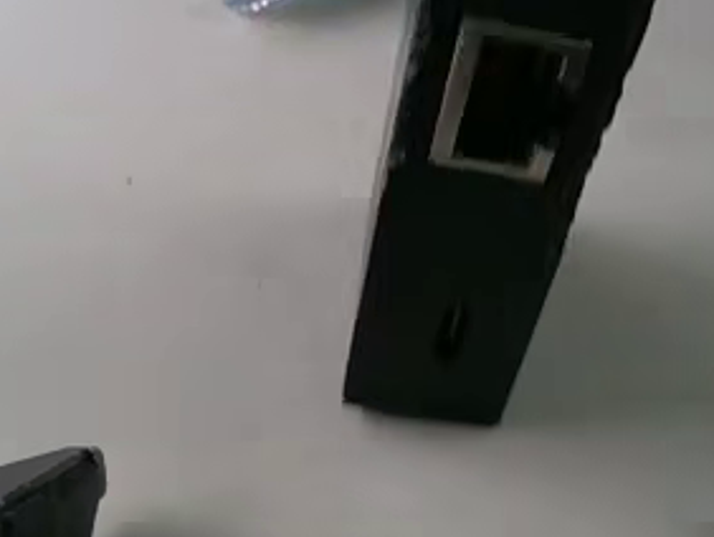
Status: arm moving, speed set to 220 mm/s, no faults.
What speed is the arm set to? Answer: 220 mm/s
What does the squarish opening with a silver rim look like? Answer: It looks like a network port on a black device.
How far does the camera sit from the small black box seen at <505, 122>? Use millimeters. Answer: 92
What is the distance between the small black box seen at <505, 122> and pixel <188, 11>, measured point to point? Use millimeters. Answer: 111
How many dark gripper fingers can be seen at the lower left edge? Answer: One
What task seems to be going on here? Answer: Possibly plugging something into a device
